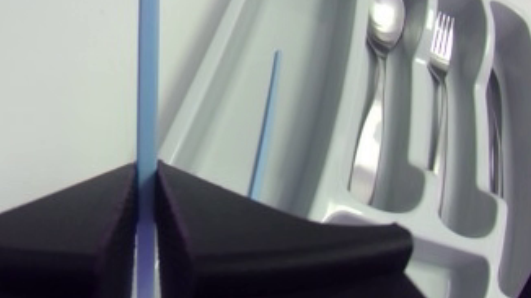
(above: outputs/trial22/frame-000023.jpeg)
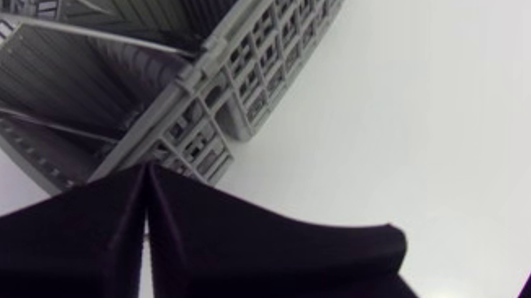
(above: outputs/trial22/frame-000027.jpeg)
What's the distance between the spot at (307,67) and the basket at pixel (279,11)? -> 80 mm
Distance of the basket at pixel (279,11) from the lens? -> 158 mm
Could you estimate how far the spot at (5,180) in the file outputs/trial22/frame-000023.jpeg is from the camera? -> 196 mm
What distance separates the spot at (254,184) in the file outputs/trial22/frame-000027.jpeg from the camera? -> 216 mm
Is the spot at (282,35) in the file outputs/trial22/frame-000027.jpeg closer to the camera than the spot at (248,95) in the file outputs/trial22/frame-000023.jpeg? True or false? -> true
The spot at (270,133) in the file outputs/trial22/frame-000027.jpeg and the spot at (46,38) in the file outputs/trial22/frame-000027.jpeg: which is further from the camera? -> the spot at (270,133) in the file outputs/trial22/frame-000027.jpeg
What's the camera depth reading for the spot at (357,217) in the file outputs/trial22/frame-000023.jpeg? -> 191 mm
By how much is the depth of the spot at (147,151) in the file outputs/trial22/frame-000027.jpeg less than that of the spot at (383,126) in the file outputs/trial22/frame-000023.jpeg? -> 144 mm
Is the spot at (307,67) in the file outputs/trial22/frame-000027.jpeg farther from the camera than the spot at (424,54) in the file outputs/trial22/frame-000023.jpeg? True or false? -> false
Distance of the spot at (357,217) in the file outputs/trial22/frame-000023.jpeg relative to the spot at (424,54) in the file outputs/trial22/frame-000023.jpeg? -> 154 mm
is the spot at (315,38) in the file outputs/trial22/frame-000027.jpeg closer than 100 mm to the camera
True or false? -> false
